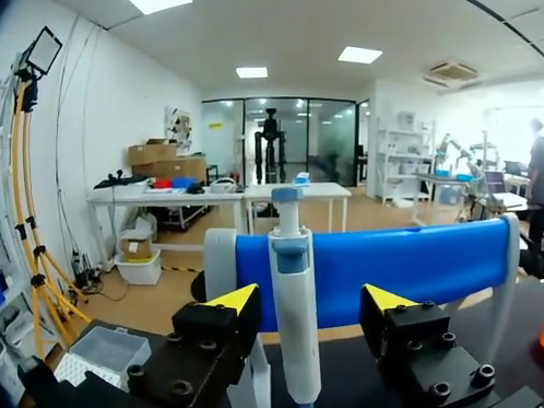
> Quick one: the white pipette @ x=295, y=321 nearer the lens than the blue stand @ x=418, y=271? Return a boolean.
true
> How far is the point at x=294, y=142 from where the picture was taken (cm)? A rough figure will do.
around 567 centimetres
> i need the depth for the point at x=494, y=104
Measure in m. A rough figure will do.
around 3.11 metres
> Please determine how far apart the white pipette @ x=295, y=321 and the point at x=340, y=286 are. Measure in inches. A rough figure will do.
around 2 inches
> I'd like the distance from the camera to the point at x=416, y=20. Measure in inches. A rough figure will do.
around 62 inches
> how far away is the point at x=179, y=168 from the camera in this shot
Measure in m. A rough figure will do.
around 2.82 metres
